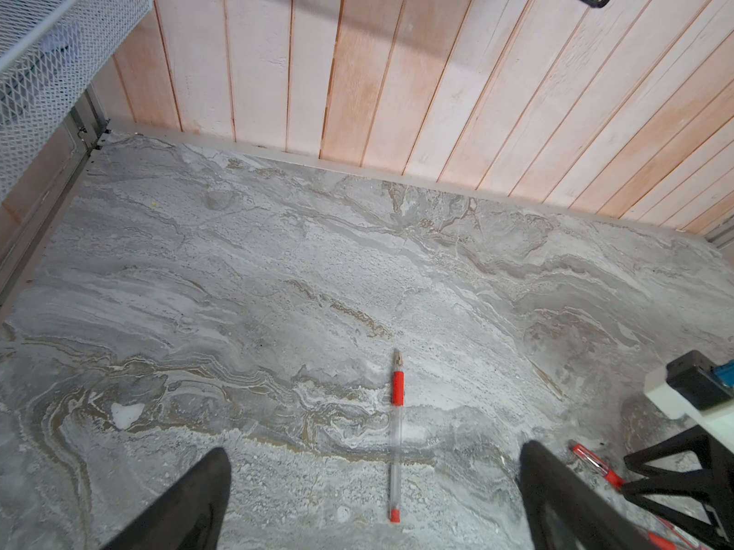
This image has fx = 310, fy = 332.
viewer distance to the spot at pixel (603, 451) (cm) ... 31.6
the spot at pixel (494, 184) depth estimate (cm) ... 53.5
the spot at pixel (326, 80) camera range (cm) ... 39.5
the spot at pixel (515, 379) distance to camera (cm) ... 33.5
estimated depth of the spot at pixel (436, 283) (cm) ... 37.8
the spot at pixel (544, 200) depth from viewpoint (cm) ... 56.9
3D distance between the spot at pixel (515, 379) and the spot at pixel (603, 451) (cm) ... 11.1
